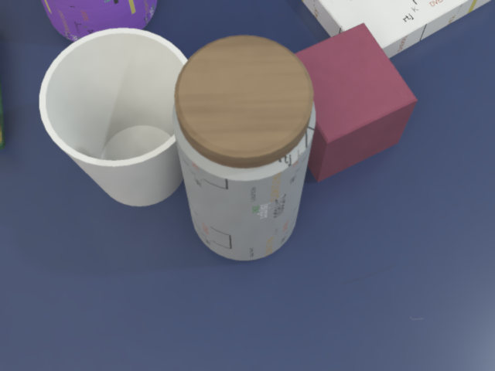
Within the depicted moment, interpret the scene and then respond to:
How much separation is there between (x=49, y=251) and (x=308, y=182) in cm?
15.9

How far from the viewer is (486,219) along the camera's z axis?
42.6 centimetres

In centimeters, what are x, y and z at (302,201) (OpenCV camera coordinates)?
(3.3, 1.0, 43.0)

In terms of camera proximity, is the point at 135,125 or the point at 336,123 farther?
the point at 135,125

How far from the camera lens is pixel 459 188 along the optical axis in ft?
1.422

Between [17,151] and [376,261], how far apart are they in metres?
0.228

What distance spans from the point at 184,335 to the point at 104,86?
147mm

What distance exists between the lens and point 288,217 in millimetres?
373

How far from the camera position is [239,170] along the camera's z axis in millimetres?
297

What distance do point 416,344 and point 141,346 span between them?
0.502 ft

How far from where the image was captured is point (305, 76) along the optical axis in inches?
11.60

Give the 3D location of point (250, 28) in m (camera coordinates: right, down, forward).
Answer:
(0.002, -0.105, 0.476)

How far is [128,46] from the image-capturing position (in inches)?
15.01

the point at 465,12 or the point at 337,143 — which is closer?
the point at 337,143

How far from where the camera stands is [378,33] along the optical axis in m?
0.450

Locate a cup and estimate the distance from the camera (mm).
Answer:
[117,112], 427 mm

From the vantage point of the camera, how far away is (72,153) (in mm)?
346

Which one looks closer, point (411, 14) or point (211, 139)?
point (211, 139)
